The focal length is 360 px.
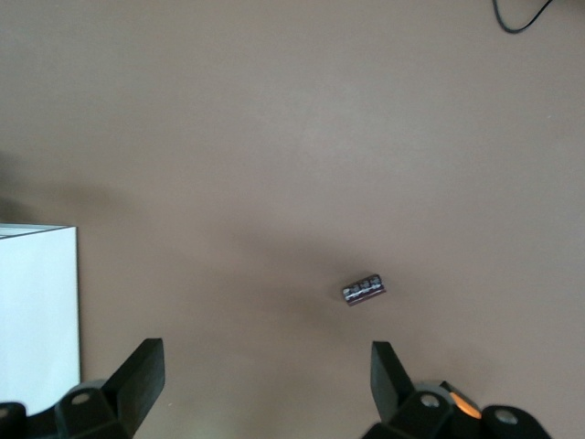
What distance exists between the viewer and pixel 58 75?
0.567 metres

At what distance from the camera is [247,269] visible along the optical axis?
57.5cm

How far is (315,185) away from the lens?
1.800 feet

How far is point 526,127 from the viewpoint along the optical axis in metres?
0.510

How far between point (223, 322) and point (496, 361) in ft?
1.452

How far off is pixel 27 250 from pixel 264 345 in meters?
0.376

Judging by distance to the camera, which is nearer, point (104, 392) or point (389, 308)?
point (104, 392)

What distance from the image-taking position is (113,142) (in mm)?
571

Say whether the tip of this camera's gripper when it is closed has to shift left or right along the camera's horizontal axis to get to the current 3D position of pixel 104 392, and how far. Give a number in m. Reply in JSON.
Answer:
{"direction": "left", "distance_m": 0.051}

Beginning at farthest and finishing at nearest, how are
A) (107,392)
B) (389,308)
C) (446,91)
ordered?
(389,308) → (446,91) → (107,392)

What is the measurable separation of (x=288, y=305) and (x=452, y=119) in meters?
0.380

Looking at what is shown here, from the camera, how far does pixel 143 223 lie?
1.912 ft

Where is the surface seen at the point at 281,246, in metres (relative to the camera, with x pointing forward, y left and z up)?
(0.565, 0.022, -0.041)

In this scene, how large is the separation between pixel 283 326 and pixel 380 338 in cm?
15.7

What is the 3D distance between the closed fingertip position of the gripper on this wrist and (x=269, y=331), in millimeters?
439

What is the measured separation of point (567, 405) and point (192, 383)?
607 millimetres

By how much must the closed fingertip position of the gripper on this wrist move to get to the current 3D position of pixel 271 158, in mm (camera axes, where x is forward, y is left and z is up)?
(387, 26, 156)

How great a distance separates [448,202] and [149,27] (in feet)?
1.747

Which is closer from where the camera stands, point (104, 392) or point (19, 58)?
point (104, 392)

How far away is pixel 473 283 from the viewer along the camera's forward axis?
54.3cm

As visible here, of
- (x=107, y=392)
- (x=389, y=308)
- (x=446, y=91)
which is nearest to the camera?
(x=107, y=392)

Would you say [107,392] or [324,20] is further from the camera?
[324,20]

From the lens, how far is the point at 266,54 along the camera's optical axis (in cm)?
53.2

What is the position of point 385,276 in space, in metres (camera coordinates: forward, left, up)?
(0.555, -0.142, -0.087)

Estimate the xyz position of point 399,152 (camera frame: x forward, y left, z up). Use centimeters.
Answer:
(53.1, -15.8, 10.3)

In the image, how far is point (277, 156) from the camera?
549 mm

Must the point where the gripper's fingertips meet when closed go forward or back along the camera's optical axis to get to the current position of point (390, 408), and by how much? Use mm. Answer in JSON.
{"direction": "back", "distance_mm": 42}
